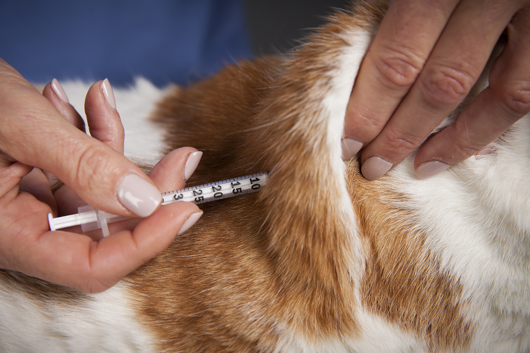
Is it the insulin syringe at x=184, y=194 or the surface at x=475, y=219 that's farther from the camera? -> The insulin syringe at x=184, y=194.
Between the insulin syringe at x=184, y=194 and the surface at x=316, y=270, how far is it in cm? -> ~5.8 cm.
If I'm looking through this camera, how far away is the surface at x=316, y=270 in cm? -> ~12.0 cm.
